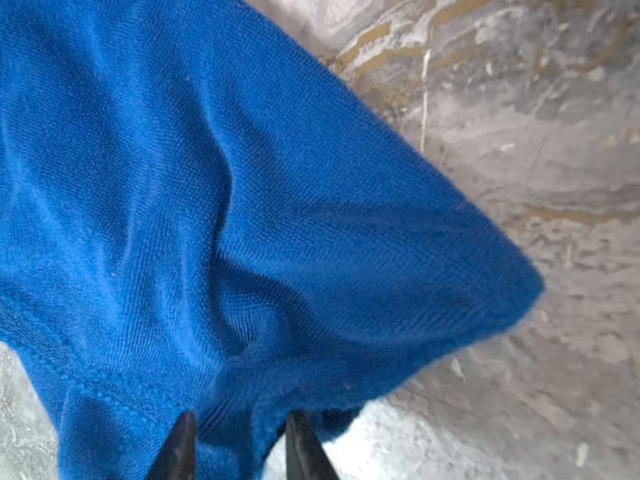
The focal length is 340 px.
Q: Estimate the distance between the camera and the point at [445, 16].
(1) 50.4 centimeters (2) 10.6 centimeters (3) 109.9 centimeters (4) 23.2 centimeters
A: (2) 10.6 centimeters
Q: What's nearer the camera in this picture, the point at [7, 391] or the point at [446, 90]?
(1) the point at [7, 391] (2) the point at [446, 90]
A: (2) the point at [446, 90]
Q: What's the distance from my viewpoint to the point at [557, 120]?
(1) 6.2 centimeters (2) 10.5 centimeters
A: (2) 10.5 centimeters
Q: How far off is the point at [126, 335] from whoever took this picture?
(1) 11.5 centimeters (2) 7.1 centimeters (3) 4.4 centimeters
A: (1) 11.5 centimeters
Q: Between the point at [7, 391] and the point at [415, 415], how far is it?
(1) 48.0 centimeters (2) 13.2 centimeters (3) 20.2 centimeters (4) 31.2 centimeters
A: (3) 20.2 centimeters
